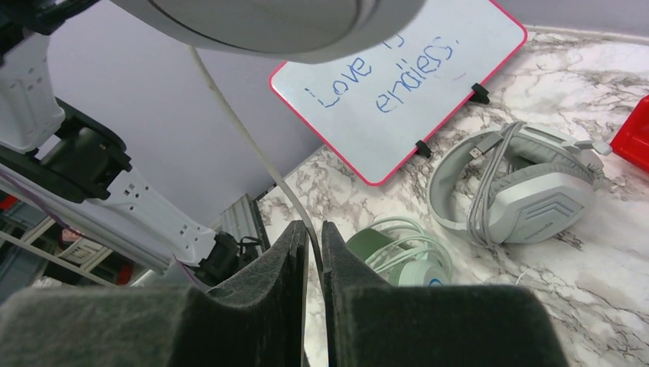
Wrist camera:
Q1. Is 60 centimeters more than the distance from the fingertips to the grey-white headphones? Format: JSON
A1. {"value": true}

